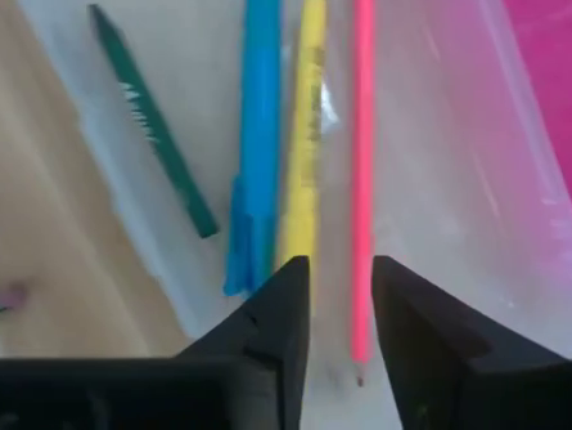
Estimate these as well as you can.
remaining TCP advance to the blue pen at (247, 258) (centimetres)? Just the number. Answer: 3.7
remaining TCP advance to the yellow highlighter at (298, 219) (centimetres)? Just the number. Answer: 4.4
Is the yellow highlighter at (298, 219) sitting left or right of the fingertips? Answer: left
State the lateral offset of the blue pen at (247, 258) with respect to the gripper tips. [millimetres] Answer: 30 to the left
